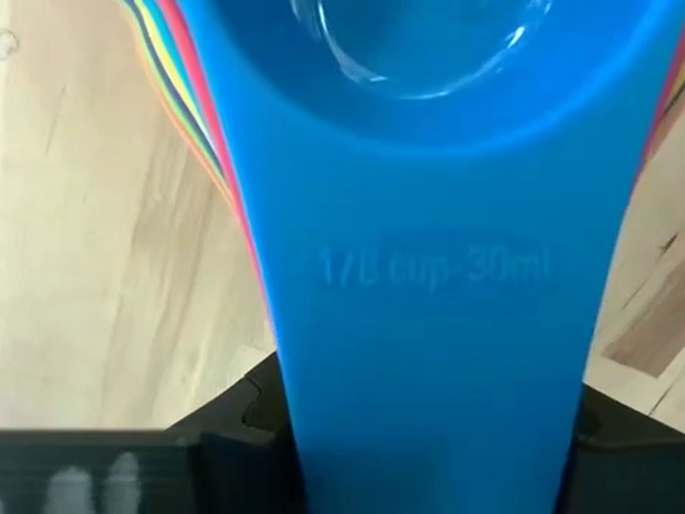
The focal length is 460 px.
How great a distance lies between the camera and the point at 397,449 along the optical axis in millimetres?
63

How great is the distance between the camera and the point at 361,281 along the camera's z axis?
5.5 cm

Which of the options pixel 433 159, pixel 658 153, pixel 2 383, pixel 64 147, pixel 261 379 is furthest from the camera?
pixel 2 383

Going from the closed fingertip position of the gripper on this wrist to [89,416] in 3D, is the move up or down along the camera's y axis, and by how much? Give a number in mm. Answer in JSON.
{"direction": "down", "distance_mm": 43}

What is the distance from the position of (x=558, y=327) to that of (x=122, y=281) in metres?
0.146

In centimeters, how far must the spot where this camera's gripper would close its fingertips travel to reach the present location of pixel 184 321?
8.7

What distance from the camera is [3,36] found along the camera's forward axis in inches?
5.25

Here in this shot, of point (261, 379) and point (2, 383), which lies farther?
point (2, 383)

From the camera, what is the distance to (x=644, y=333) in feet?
0.465

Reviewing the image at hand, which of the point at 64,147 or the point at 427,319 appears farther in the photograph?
the point at 64,147

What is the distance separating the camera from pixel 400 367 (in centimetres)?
5.8

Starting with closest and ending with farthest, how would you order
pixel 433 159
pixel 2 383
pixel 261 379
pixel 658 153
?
pixel 433 159 → pixel 261 379 → pixel 658 153 → pixel 2 383

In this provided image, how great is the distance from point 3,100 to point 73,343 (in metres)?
0.085

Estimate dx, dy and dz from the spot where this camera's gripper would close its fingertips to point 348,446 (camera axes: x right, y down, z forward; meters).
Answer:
(-0.013, 0.006, -0.046)

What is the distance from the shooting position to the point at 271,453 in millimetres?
56

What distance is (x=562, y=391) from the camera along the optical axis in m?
0.057

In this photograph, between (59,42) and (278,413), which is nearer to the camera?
(278,413)

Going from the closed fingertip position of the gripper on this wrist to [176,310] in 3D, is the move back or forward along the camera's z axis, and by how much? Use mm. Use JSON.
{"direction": "forward", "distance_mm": 52}

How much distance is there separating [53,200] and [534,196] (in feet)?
0.502

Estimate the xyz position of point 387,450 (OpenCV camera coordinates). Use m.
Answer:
(0.006, 0.027, 0.063)

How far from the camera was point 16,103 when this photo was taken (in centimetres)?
14.0

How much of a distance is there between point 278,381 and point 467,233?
3.8 cm

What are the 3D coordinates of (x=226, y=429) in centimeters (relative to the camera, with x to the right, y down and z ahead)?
(-1.5, 2.2, 5.8)

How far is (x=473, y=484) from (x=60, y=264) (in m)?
0.153

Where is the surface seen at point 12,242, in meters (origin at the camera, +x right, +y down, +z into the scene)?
(-0.112, -0.005, 0.159)

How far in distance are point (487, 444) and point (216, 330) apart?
119 mm

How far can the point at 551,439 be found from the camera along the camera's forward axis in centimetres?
5.9
